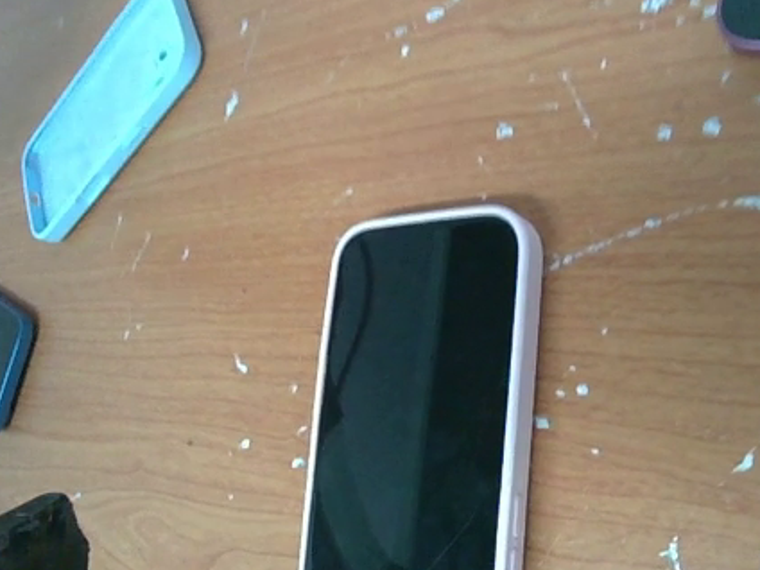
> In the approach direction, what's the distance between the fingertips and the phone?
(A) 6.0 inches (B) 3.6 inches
B
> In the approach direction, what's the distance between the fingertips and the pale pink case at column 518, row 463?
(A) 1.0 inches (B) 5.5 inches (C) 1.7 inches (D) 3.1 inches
D
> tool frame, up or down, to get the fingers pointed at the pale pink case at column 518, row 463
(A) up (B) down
B
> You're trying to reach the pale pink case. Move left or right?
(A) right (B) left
A
